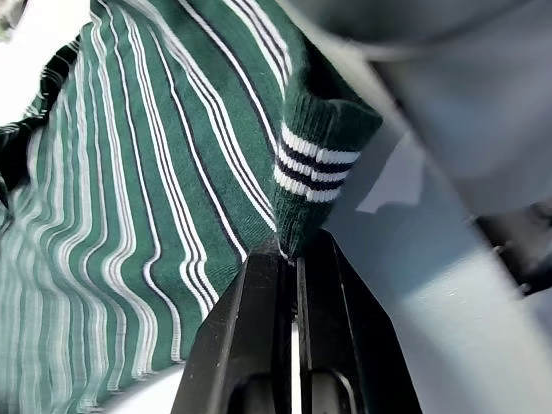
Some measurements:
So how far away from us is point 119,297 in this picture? 6.2 inches.
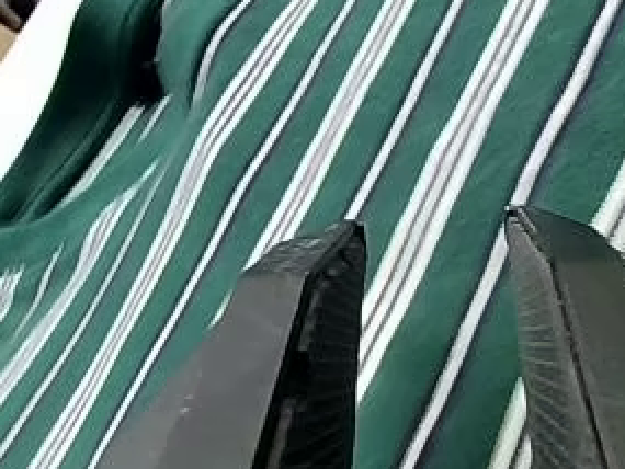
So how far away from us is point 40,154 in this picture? 13.3 inches.
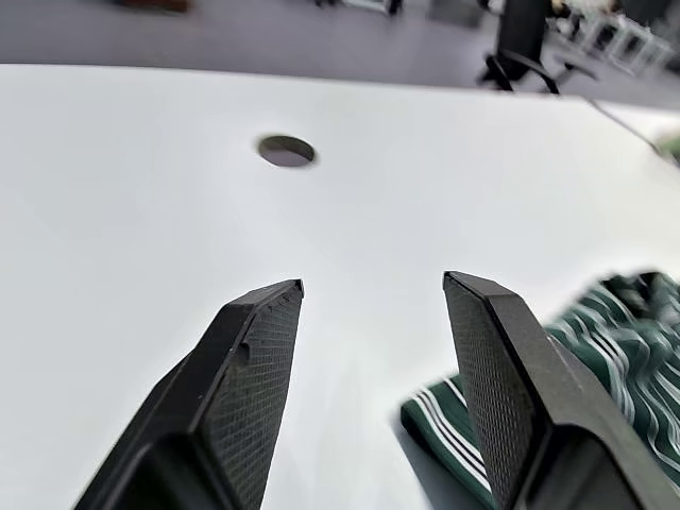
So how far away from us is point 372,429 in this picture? 6.2 inches.
